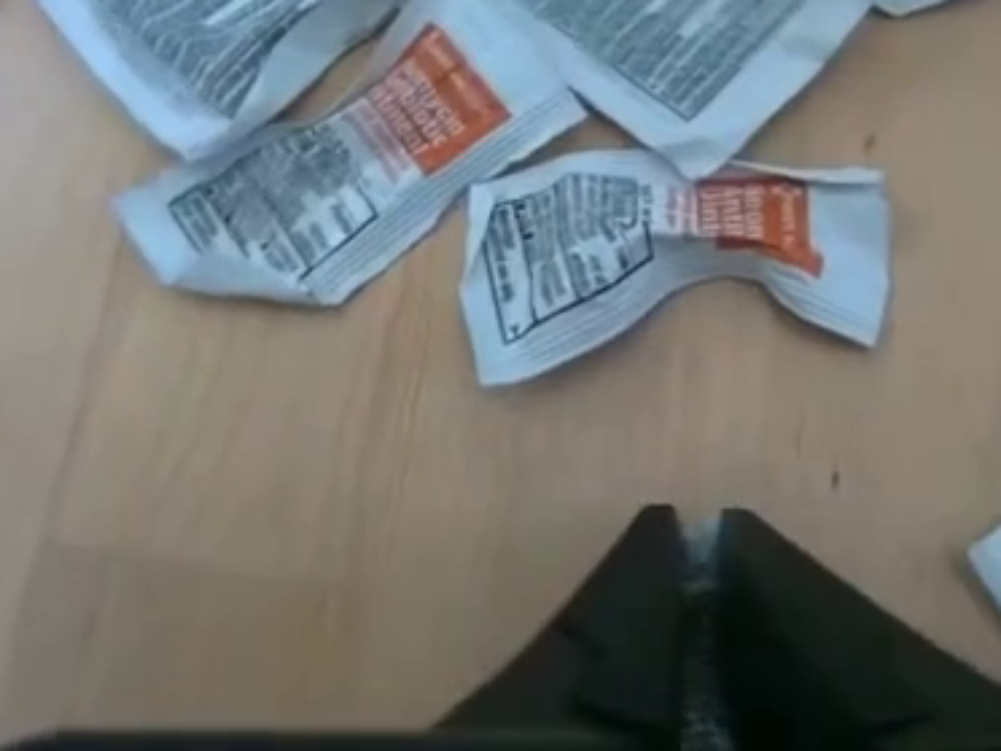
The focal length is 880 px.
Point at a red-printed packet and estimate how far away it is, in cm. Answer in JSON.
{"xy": [278, 222], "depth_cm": 10.0}
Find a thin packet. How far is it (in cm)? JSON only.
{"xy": [205, 22], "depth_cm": 10.3}
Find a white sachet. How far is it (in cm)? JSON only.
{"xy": [690, 28], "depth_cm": 9.8}
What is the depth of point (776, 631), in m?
0.076
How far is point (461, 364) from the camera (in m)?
0.099
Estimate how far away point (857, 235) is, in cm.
9.5
